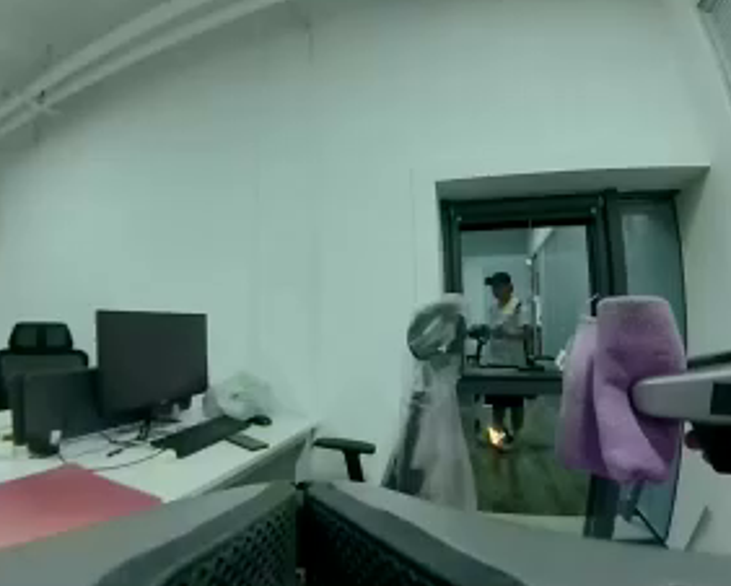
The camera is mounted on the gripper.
Estimate the distance between the camera and point (x=71, y=9).
Answer: 1.90m, roughly.
Taking depth into account, what's the distance between the red sheet at (x=37, y=506) and point (x=71, y=9)?
Answer: Roughly 3.11m in a straight line.
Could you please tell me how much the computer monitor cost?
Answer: I'm sorry, but I can't tell the monitor's price from a photo.
Need to know the nearer one: the red sheet at (x=37, y=506) or point (x=504, y=488).
Answer: The red sheet at (x=37, y=506) sits closer.
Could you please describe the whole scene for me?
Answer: This looks like an office with plain white walls, where a white desk on the left holds a dark monitor, a keyboard and a flat red item. On the right, a purple cloth is held up in front of a dark-framed glass door or window, in which a person wearing a cap can be seen. Dark office chairs are in the room, including one wrapped in clear plastic.
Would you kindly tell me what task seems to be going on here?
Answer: It seems that a gripper is handling a purple cloth, perhaps to wipe something or to move it.
Report the depth value at point (x=237, y=180).
Answer: It's about 1.96m away.
